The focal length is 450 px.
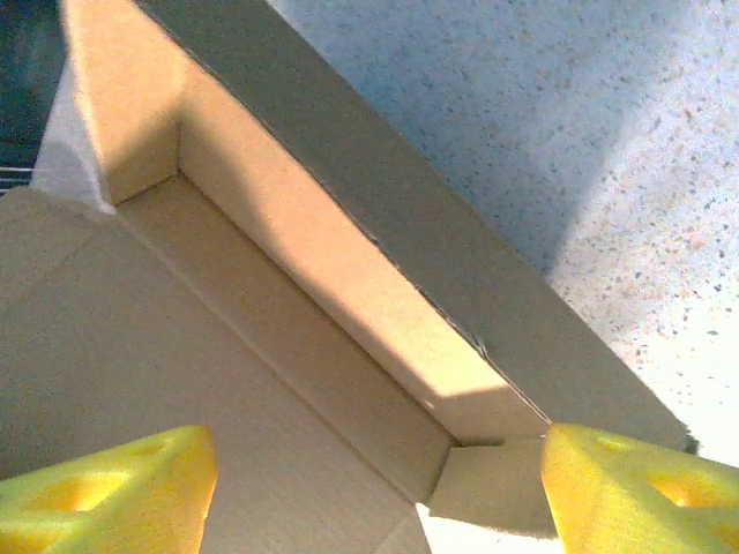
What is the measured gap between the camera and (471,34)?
25.6 cm

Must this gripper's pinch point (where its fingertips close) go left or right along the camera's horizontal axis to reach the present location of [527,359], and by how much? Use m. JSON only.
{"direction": "right", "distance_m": 0.051}

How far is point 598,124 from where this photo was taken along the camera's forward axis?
232mm

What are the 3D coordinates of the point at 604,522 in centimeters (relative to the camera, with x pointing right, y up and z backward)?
(3.6, -3.8, -7.0)

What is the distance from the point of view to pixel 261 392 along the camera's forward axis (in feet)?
0.886

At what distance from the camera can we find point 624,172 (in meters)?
0.230

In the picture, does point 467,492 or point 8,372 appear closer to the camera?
point 8,372

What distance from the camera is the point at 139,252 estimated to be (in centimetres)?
26.9

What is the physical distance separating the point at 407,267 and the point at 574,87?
0.536 feet

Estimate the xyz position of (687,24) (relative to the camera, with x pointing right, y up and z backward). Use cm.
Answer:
(14.6, 11.8, -20.6)

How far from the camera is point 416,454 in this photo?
0.967ft

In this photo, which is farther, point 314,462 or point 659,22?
point 314,462

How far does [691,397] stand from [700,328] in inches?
1.49

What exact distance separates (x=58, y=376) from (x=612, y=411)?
260 millimetres

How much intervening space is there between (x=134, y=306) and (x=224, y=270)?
55 millimetres

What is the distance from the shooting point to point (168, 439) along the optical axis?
0.274 ft

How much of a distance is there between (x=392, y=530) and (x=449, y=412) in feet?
0.260

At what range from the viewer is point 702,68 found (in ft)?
0.676

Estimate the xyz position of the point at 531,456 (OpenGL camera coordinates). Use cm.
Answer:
(8.7, -9.5, -24.4)

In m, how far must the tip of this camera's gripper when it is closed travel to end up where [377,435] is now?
0.205

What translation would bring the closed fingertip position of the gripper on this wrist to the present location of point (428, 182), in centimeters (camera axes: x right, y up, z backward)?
(2.0, 7.1, -7.3)

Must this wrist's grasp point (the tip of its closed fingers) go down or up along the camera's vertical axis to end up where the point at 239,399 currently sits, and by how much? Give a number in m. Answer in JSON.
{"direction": "down", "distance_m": 0.035}

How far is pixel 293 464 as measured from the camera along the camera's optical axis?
26.4 cm

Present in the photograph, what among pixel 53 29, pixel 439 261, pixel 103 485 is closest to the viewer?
pixel 103 485

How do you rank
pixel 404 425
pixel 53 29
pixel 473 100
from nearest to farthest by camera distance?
pixel 473 100, pixel 404 425, pixel 53 29

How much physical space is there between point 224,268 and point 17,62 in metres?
0.376

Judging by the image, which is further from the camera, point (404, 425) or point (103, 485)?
point (404, 425)
